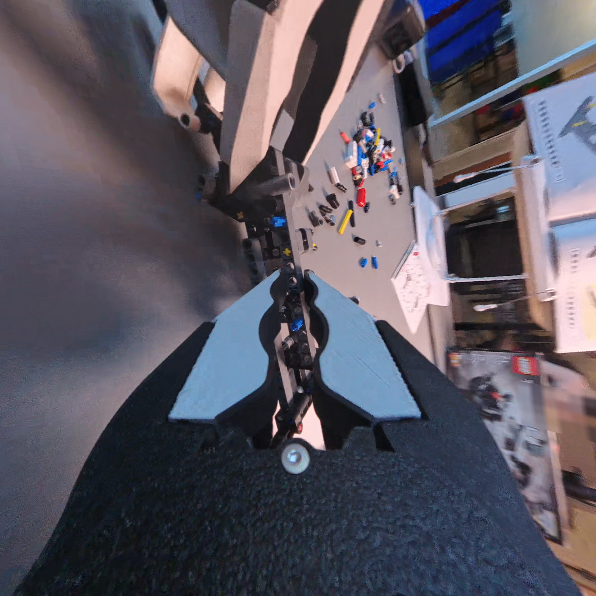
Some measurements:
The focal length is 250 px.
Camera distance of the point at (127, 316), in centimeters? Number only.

12.6

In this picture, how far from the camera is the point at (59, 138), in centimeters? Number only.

11.3

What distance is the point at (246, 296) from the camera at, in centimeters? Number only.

11.1

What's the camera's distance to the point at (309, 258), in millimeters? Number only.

232

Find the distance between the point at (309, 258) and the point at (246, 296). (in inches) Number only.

5.2

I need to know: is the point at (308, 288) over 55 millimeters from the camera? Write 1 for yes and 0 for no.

1

